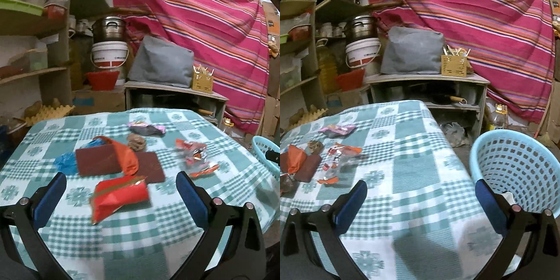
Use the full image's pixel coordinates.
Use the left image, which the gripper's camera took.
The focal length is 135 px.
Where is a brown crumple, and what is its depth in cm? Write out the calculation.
Location: (136, 141)
Endpoints: (126, 138), (145, 147)
Size in pixels = √((145 - 126)² + (147 - 138)²) = 21 px
Physical size ≈ 5.0 cm
Distance from the camera = focal length · physical size / size in pixels = 135 · 5.0 / 21 = 32.1 cm
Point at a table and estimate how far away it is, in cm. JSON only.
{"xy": [164, 228], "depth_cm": 15.4}
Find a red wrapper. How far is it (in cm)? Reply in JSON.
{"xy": [120, 198], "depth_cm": 16.5}
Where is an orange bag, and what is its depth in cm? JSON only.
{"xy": [126, 157], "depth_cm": 25.4}
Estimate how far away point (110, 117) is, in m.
0.49
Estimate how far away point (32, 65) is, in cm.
50.2
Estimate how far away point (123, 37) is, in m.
0.89
